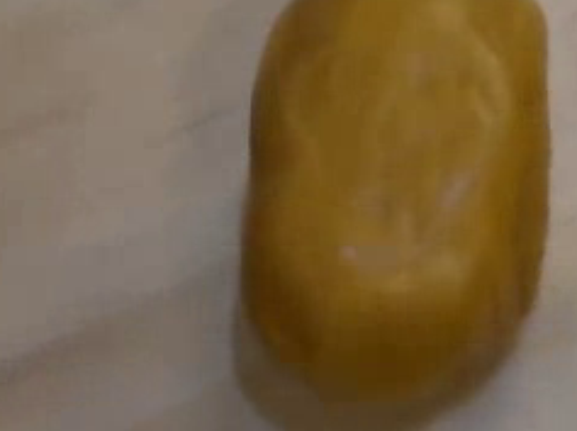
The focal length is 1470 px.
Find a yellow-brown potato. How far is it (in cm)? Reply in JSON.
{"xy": [402, 132], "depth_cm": 27.0}
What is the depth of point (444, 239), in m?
0.27
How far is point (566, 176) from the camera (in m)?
0.32
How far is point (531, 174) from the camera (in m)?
0.28
